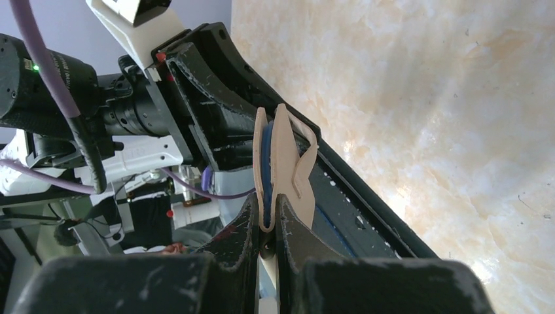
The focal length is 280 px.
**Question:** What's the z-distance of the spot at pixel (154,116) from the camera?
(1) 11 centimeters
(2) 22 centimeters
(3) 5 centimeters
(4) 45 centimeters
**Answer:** 2

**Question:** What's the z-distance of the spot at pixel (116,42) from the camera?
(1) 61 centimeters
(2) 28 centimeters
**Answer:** 1

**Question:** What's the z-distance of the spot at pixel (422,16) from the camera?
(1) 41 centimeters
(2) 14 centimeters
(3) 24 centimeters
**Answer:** 3

